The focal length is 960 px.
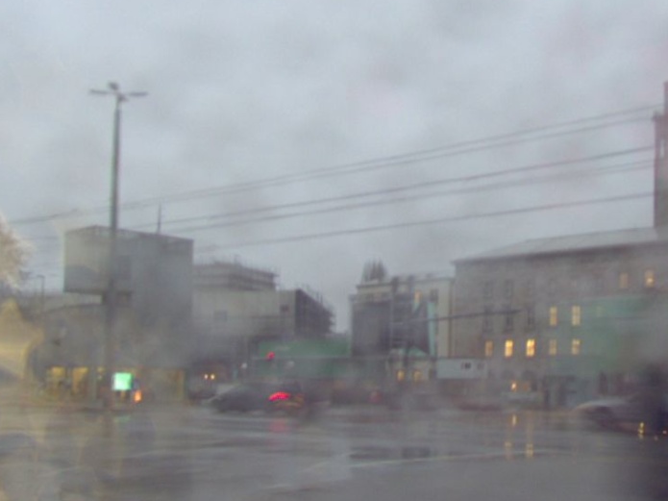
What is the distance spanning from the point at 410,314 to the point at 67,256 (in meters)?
35.4

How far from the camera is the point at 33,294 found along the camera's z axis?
4701cm

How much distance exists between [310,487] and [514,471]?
3031mm

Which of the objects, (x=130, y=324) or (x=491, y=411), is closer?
(x=491, y=411)

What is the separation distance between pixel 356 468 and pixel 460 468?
1.99 meters

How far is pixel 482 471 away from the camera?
12927 mm

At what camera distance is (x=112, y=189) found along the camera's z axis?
147 ft

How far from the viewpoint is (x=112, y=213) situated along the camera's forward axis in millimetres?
44597

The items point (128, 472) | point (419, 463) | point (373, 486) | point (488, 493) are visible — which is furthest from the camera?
point (128, 472)

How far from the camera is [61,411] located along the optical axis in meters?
41.4

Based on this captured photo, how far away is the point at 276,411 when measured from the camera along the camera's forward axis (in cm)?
4143

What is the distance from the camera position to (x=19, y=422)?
35.8 meters

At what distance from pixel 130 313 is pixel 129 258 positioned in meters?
4.31

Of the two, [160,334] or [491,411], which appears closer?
[491,411]

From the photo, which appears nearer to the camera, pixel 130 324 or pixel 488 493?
pixel 488 493

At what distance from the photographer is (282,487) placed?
39.6 ft

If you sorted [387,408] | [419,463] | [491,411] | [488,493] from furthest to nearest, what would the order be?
[387,408] → [491,411] → [419,463] → [488,493]

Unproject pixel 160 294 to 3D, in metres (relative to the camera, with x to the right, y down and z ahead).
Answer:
(-14.38, 3.62, 79.88)

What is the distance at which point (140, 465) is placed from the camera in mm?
38985

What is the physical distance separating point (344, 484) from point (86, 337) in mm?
67136

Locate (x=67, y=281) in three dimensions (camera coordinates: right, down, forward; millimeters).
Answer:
(-21594, 2507, 78514)

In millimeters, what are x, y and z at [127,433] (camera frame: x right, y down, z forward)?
(-8449, 7263, 39001)

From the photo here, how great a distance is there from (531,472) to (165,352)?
69587 millimetres
